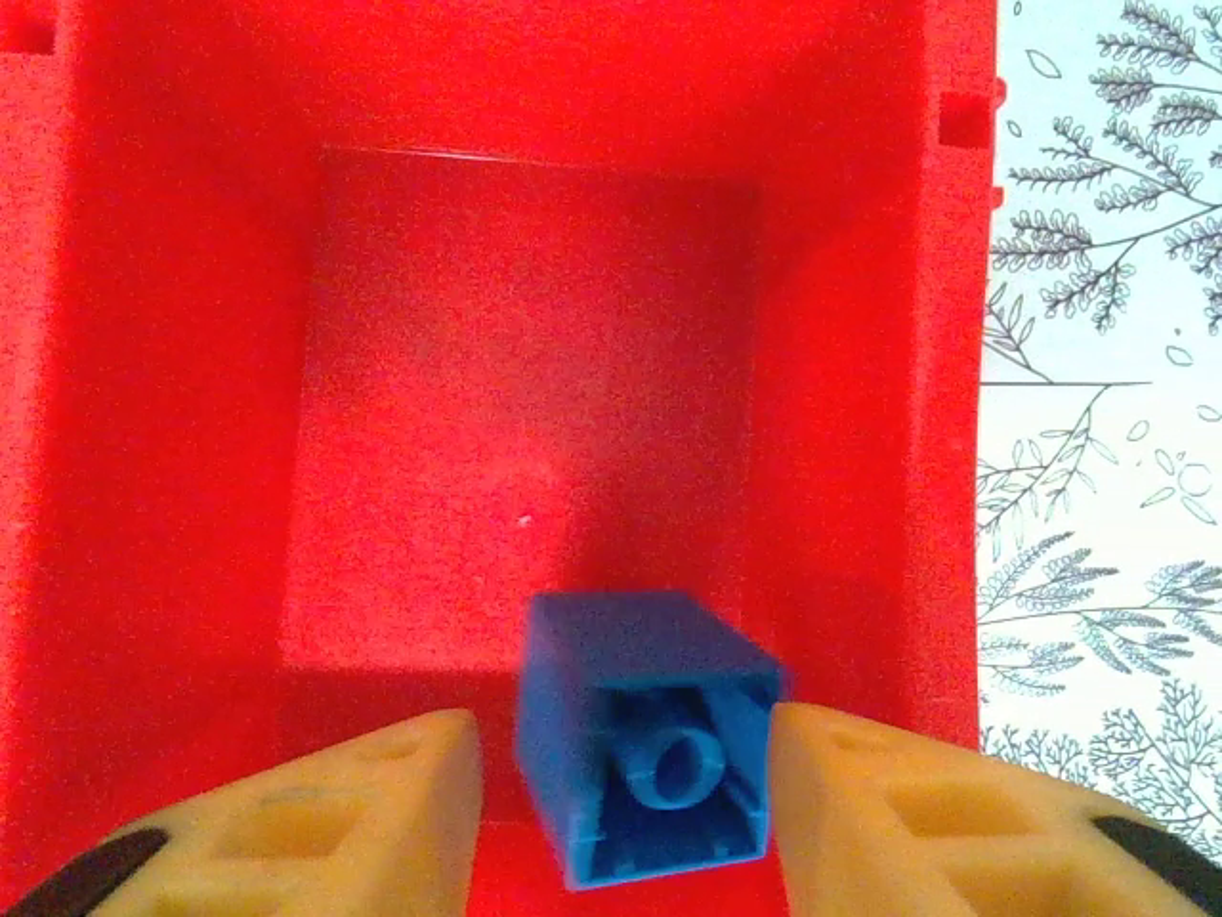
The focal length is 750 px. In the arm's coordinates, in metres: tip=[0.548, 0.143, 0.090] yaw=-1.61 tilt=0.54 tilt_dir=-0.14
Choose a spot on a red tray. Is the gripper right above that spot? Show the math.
Red tray: at (172, 383)
Going straight down, the gripper lands at: (618, 714)
Error right in the picture ≈ -0.065 m
Error up in the picture ≈ 0.048 m
Picture right, in the arm's axes = (cos(yaw), sin(yaw)) = (cos(-1.61), sin(-1.61)) = (-0.039, -0.999)
Picture up, in the arm's axes = (-sin(yaw), cos(yaw)) = (0.999, -0.039)
Move = error right · picture right + error up · picture up = -0.065 · (-0.039, -0.999) + 0.048 · (0.999, -0.039) = (0.050, 0.063) m
New position = tip + move = (0.548, 0.143) + (0.050, 0.063) = (0.598, 0.206) m
Distance to move = √(0.050² + 0.063²) = 0.080 m
Lined up (within 0.02 m)? 0.080 ≥ 0.02, so no
